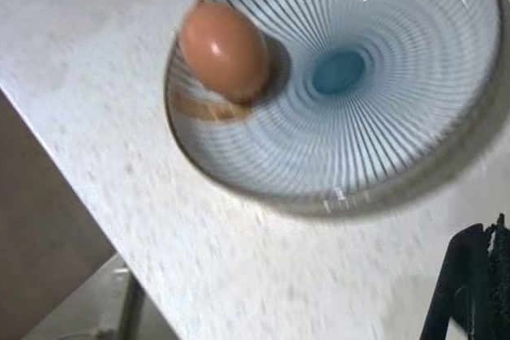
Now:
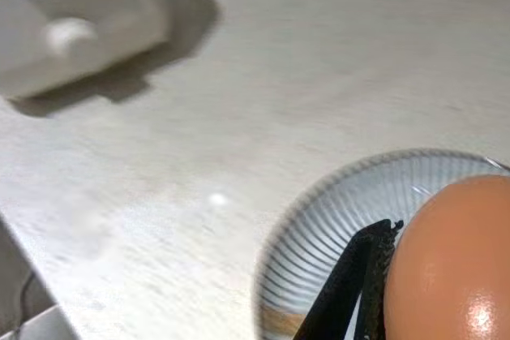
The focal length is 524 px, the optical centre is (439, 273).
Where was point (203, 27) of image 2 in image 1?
out of view
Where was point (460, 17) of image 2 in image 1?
out of view
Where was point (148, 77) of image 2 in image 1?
out of view
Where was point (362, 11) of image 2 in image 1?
out of view
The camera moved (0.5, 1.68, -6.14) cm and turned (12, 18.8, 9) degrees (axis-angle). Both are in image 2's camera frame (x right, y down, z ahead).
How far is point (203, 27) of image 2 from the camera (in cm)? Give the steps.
Match in image 1: out of view, so can't triangulate
Depth by eye ~ 40.3 cm
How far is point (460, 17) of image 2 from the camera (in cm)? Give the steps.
Match in image 1: out of view, so can't triangulate
Depth by eye ~ 41.9 cm
